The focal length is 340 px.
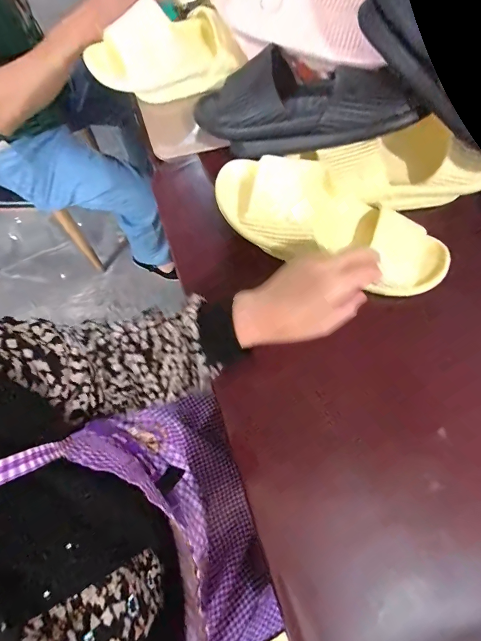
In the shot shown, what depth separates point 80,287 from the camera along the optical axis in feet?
4.247

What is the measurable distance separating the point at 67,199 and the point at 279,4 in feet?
2.146

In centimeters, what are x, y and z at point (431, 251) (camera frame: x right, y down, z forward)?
(24.5, -8.8, 43.9)

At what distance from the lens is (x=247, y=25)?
0.503 meters

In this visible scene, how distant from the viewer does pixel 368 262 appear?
0.333 metres

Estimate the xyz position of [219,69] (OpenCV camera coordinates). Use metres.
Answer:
(-0.033, -0.385, 0.527)

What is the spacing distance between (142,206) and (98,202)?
10.8 cm

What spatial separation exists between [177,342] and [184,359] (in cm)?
2.8

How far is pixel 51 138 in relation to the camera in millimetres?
806

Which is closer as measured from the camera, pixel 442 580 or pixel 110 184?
pixel 442 580

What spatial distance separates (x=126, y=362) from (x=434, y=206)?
0.475 m

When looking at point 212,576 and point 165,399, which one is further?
point 212,576

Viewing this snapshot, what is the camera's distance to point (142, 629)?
0.723 feet

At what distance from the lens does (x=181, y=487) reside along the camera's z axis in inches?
18.86

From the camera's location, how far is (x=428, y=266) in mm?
437

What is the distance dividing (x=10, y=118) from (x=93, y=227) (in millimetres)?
779

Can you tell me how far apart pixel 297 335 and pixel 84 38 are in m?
0.614

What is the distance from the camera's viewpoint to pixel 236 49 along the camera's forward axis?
0.512 meters

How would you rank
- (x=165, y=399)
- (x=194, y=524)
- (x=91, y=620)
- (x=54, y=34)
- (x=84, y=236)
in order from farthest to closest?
1. (x=84, y=236)
2. (x=54, y=34)
3. (x=194, y=524)
4. (x=165, y=399)
5. (x=91, y=620)

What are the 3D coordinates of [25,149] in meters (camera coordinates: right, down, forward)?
(-0.495, -0.394, 0.791)

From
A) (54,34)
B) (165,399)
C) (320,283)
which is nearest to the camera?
(320,283)

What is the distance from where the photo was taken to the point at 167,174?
515 mm
